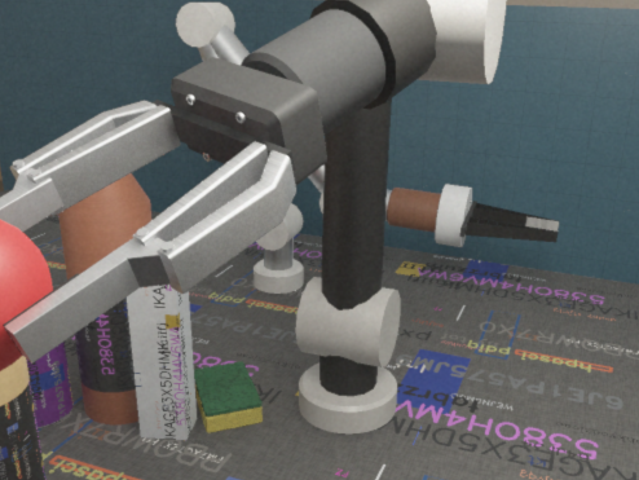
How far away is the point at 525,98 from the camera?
107.1 centimetres

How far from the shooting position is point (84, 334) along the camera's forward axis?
2.301ft

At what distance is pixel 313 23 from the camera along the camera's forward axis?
34.6 centimetres

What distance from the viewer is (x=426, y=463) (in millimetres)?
669

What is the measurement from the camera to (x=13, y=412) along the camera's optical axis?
0.514m

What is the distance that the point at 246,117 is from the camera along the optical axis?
30.2cm

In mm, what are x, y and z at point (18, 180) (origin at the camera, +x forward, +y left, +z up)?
(304, 131, 26)

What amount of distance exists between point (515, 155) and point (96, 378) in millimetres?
736

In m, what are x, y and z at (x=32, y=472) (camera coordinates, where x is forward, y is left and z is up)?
(0.542, 0.225, -0.183)

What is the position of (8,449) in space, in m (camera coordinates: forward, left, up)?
(0.516, 0.232, -0.157)

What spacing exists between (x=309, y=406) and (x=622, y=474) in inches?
12.66

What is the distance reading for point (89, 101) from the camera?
1408mm

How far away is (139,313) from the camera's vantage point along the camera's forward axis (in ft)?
2.166

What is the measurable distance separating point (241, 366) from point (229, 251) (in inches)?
21.60

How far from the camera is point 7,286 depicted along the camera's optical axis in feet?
0.770
